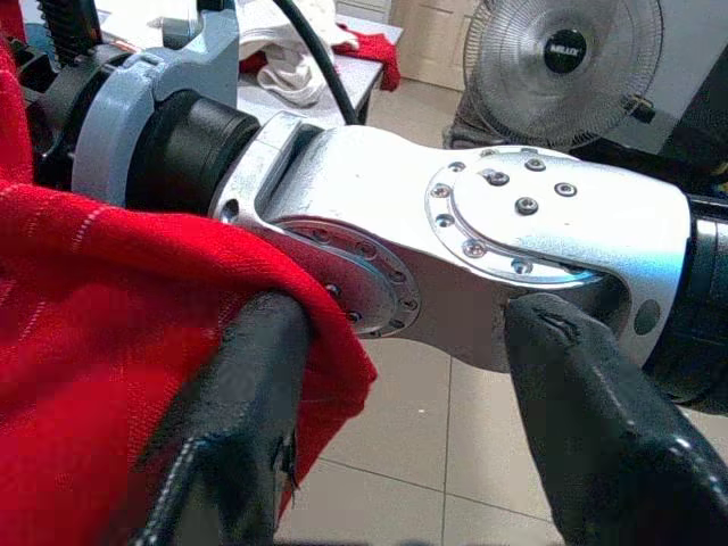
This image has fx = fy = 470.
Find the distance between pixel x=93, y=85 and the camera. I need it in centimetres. 11.3 cm
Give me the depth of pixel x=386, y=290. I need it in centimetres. 11.5 cm
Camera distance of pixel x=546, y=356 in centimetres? 7.9 cm
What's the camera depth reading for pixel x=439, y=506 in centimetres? 88.4 cm
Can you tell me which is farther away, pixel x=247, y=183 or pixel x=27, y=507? pixel x=247, y=183
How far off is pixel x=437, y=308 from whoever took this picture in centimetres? 11.8 cm
